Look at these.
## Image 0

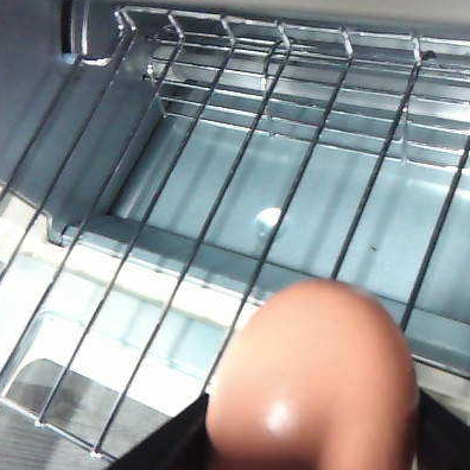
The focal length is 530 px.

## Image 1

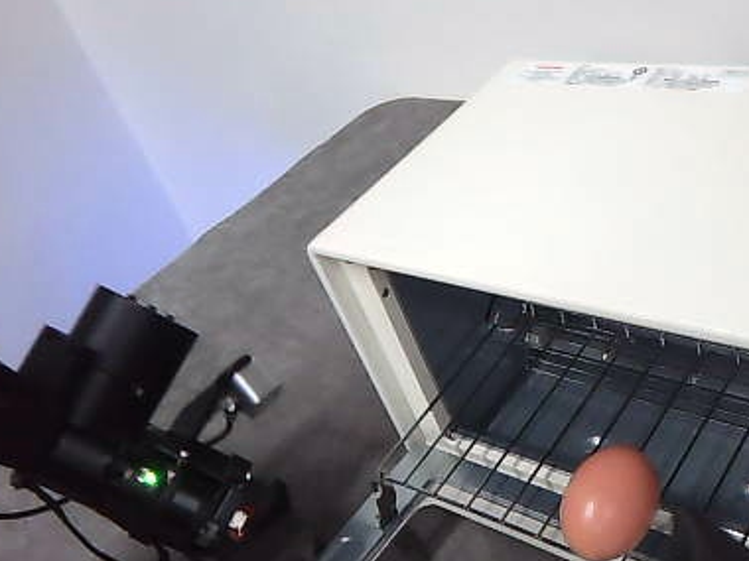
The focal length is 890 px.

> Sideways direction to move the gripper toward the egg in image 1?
Right.
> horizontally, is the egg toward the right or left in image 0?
Right.
